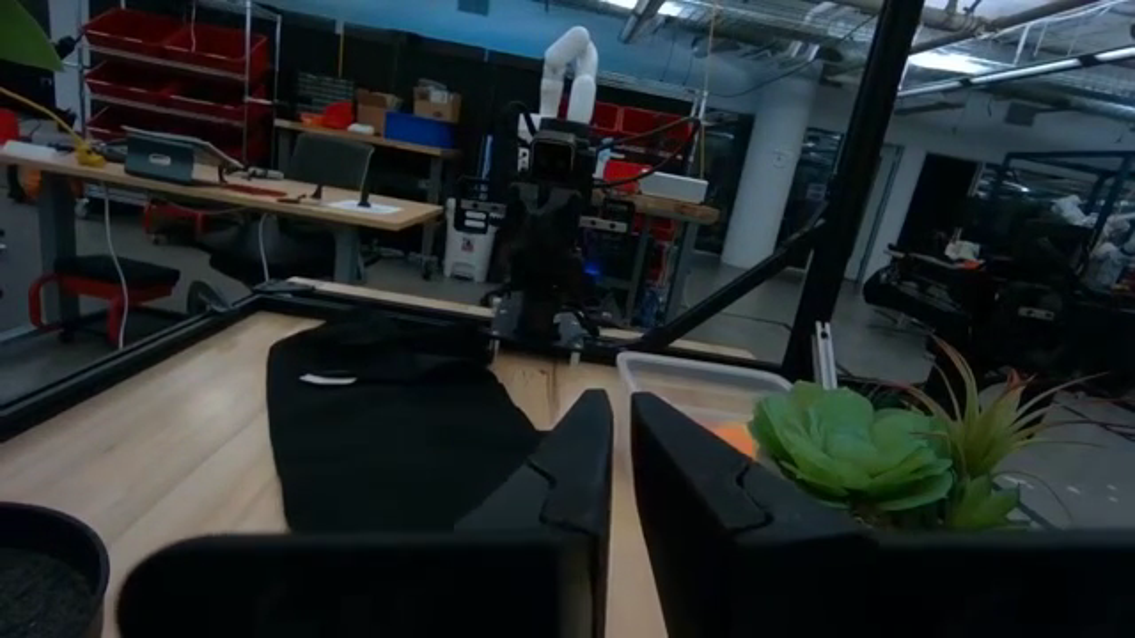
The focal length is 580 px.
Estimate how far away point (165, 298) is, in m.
2.786
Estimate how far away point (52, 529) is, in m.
0.213
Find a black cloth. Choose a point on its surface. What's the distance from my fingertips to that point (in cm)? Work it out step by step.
Where the fingertips would meet: pixel (624, 424), depth ≈ 11.0 cm
Black cloth: pixel (399, 443), depth ≈ 48.0 cm
Forward = object depth - fingertip depth = 48.0 - 11.0 = 37.0 cm
Right of the fingertips ≈ -15.4 cm
Down from the fingertips ≈ 8.1 cm
Distance = √(forward² + right² + down²) = √(37.0² + (-15.4)² + 8.1²) = 40.9 cm
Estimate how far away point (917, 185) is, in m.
4.566
